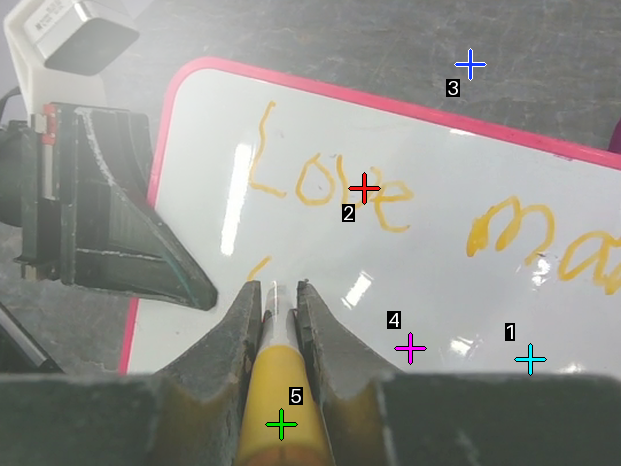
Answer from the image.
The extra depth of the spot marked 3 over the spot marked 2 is 24.8 cm.
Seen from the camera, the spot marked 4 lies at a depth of 21.9 cm.
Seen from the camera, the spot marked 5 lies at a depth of 7.0 cm.
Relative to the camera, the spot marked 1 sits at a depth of 20.3 cm.
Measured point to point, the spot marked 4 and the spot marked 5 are 16.0 cm apart.
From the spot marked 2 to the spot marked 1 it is 10.7 cm.
